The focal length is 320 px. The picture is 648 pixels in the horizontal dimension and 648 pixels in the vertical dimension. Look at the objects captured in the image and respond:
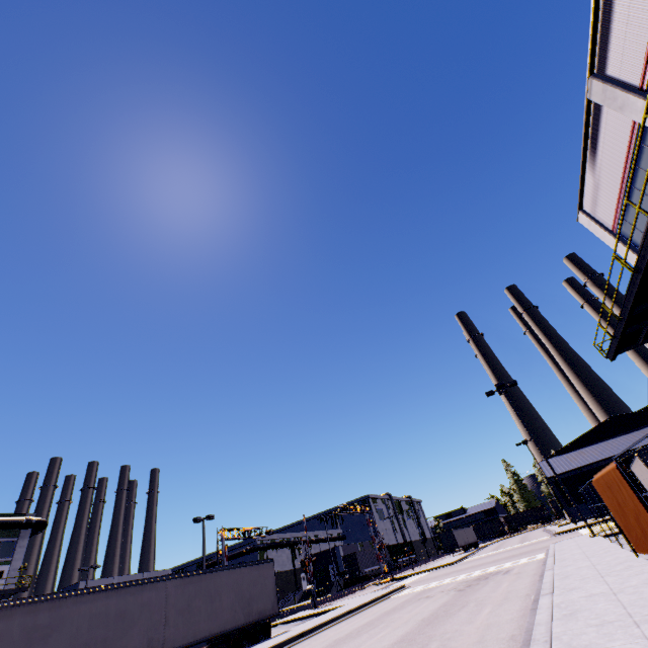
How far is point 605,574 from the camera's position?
8.70 m

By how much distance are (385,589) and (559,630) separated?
26.4 meters

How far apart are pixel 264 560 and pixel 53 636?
11321 millimetres

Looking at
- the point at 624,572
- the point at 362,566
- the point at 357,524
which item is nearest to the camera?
the point at 624,572

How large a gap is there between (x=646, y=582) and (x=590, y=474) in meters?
51.3

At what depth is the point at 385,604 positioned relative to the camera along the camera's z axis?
19219 millimetres

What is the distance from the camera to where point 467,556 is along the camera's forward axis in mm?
44500

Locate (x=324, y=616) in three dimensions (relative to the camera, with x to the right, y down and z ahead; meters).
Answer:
(0.03, 17.90, 19.86)

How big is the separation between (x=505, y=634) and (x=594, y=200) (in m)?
20.2

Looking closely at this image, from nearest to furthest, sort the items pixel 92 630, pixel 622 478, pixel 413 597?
pixel 622 478 → pixel 92 630 → pixel 413 597

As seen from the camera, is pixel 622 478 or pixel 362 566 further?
pixel 362 566

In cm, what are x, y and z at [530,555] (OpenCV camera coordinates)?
(1452, 1630, 2283)

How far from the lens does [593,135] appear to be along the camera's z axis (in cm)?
1512

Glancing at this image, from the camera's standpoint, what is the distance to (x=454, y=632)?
345 inches

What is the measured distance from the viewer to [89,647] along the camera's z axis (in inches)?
480

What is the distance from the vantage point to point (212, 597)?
54.8 ft

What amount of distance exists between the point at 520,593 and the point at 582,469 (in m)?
47.2

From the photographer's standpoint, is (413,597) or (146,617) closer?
(146,617)

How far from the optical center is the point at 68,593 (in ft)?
40.9

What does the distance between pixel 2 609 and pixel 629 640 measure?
56.7ft

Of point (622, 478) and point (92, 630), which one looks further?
point (92, 630)

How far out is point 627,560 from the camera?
31.8ft

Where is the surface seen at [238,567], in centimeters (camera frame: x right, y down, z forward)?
(-494, 1407, 1872)
